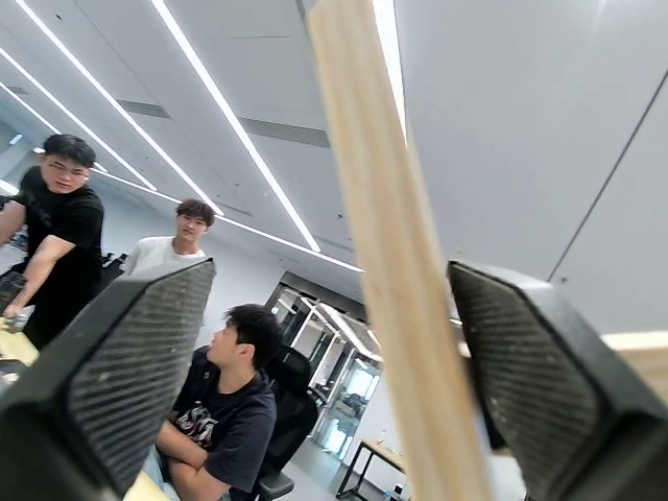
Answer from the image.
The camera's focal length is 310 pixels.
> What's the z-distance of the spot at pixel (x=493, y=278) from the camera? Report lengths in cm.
7.3 centimetres
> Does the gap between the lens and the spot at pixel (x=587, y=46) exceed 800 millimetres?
yes
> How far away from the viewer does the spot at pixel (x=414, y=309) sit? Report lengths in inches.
3.3 inches
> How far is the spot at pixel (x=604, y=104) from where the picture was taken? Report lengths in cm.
153.1 centimetres
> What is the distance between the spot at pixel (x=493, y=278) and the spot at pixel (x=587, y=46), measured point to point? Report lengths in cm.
194.2 centimetres
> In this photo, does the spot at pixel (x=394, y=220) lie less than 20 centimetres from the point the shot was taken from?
yes
